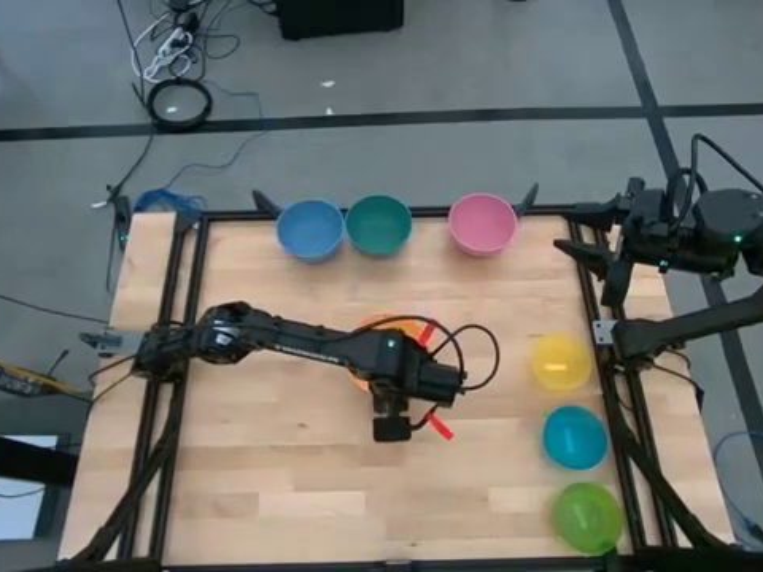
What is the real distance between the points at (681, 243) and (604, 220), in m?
0.105
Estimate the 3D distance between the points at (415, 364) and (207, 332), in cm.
30.0
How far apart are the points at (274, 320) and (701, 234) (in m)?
0.535
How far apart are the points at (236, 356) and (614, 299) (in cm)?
50.7
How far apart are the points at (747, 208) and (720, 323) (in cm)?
36.3
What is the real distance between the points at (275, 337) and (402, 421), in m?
0.268
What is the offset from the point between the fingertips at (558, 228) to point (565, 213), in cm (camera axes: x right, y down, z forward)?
1.1, -2.1, 0.6
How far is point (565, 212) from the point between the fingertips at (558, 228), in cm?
2.5
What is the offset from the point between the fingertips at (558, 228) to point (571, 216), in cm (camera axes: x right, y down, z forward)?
2.0, -1.6, 0.7
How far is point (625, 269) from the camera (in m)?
0.614
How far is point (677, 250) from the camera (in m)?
0.617
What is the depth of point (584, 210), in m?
0.695
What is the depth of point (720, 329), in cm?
84.5
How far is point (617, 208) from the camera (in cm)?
67.7
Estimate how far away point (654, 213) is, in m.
0.587
